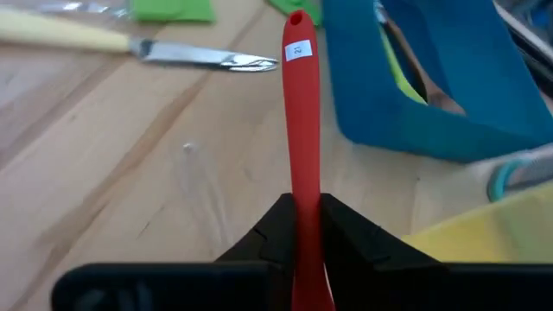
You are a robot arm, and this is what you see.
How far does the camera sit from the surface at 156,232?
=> 0.15 meters
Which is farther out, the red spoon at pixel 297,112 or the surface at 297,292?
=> the red spoon at pixel 297,112
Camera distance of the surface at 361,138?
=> 0.22 meters
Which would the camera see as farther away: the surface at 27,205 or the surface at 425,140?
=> the surface at 425,140
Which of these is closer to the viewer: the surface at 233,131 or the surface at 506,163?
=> the surface at 233,131
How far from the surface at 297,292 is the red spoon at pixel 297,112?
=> 0.07 meters
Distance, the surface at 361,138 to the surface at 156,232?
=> 0.16 meters
